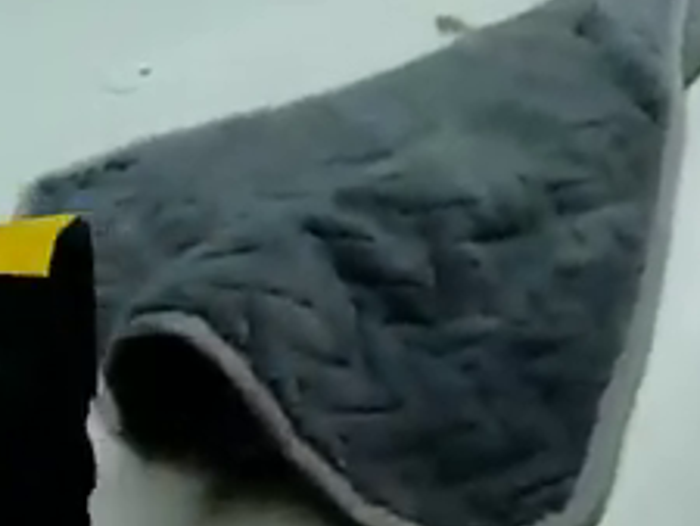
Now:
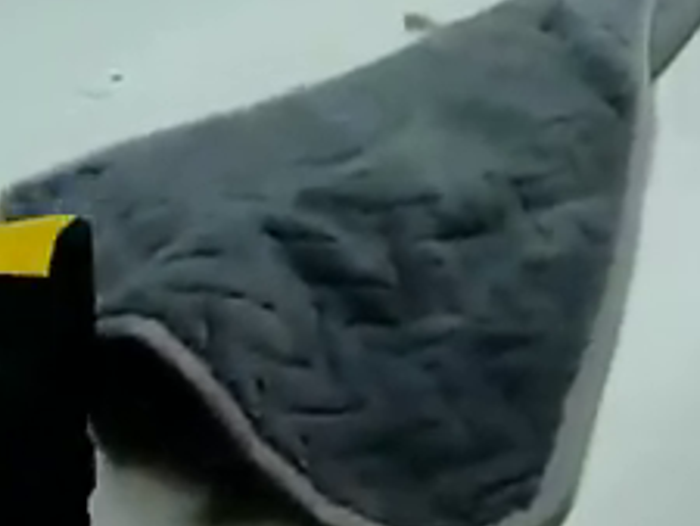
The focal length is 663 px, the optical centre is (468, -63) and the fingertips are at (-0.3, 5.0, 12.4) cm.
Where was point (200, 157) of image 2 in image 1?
[229, 155]
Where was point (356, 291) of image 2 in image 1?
[391, 290]
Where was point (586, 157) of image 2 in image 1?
[619, 162]
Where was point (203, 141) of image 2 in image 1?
[231, 139]
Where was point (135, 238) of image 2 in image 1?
[162, 235]
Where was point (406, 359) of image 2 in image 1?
[443, 360]
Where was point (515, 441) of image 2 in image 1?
[550, 443]
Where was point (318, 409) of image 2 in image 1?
[358, 408]
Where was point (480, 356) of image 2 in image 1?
[516, 358]
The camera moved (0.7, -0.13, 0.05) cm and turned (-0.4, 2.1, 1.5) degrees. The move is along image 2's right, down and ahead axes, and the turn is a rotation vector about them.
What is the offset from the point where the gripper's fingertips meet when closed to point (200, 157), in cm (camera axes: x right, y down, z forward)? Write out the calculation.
Same point in image 1: (229, 155)
Lens distortion: too large to triangulate
Depth by eye ≈ 26.0 cm
Right of the camera ≈ -11.6 cm
Down from the camera ≈ 9.6 cm
Offset = (right, down, depth) - fingertips = (-11.6, 9.6, 26.0) - (-0.3, 5.0, 12.4) = (-11.3, 4.6, 13.6) cm
Is that point where the fingertips would close? no
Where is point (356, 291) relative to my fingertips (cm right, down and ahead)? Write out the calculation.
Same point in image 1: (391, 290)
Lens distortion: too large to triangulate
Depth by eye ≈ 18.6 cm
Right of the camera ≈ -3.5 cm
Down from the camera ≈ 11.2 cm
Offset = (right, down, depth) - fingertips = (-3.5, 11.2, 18.6) - (-0.3, 5.0, 12.4) = (-3.2, 6.2, 6.2) cm
Is that point where the fingertips would close? no
